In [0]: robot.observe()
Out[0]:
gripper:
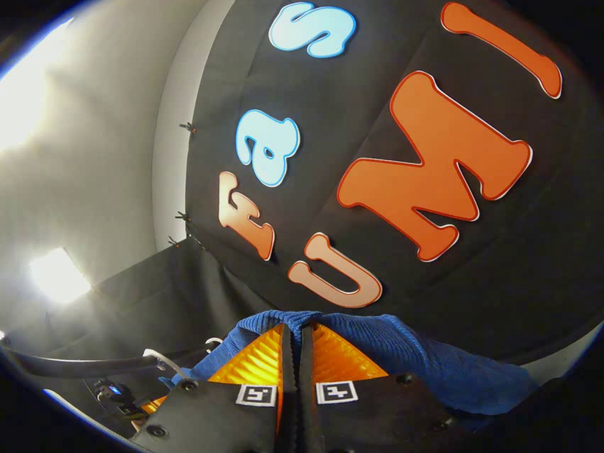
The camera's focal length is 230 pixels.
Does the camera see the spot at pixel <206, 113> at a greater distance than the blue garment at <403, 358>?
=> Yes
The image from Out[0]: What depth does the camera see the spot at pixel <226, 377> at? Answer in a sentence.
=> I'd estimate 7.5 cm.
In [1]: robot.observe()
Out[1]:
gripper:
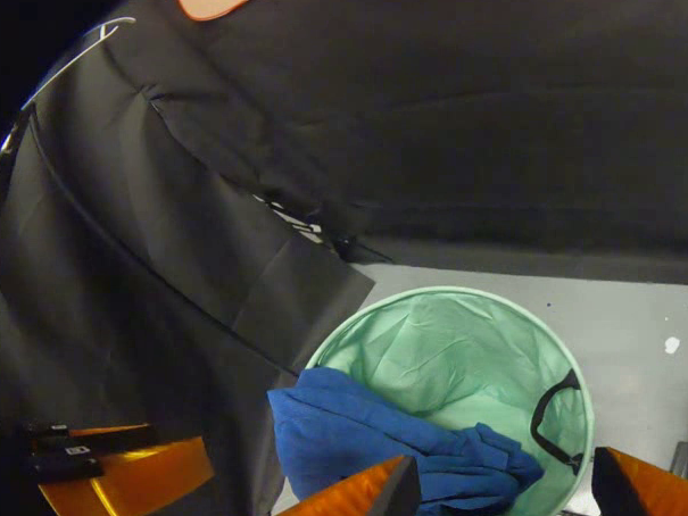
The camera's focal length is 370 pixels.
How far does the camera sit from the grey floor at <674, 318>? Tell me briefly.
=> Somewhere near 61.2 cm.
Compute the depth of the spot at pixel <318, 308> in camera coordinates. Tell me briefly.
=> 123.0 cm or so.
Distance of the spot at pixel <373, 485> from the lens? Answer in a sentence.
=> I'd estimate 11.2 cm.
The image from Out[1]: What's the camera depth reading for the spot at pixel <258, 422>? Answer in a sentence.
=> The depth is 91.6 cm.
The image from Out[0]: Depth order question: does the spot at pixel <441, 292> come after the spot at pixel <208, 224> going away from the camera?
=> No
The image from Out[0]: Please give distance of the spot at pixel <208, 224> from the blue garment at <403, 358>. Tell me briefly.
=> Around 95.4 cm.
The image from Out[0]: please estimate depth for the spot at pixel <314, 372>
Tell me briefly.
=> Roughly 8.3 cm from the viewpoint.
